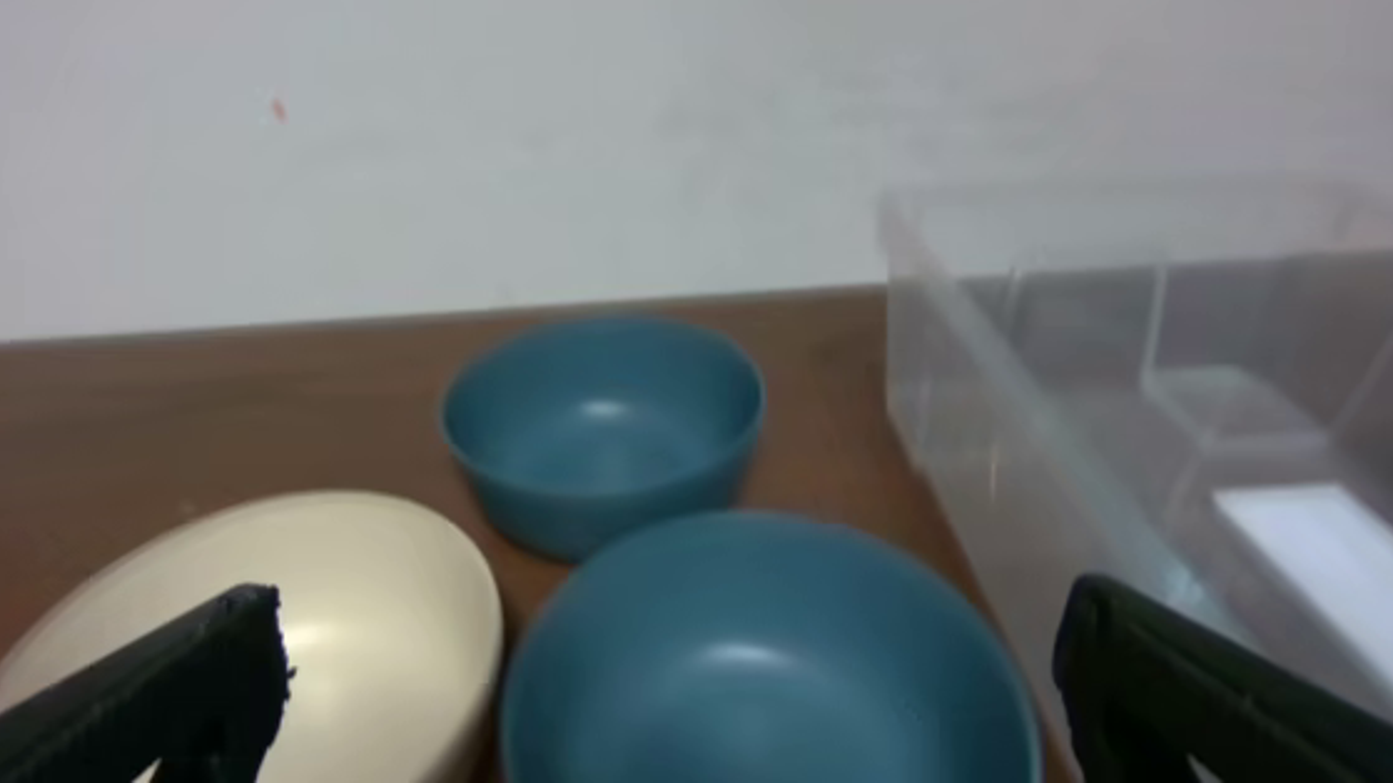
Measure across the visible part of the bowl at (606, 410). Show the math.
Physical size ≈ 15.8 cm
Edges: (469, 475), (757, 371)
Size in pixels = √((757 - 469)² + (475 - 371)²) = 306 px
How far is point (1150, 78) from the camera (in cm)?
60.0
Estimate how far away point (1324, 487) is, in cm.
41.5
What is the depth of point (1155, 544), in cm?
21.6
